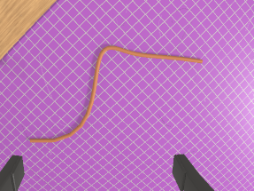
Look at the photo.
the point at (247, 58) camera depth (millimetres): 253
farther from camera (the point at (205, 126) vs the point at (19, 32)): point at (19, 32)
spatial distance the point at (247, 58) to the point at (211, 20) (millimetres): 54
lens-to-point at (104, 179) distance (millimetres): 278
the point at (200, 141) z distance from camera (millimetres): 274
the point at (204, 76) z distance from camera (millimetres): 255
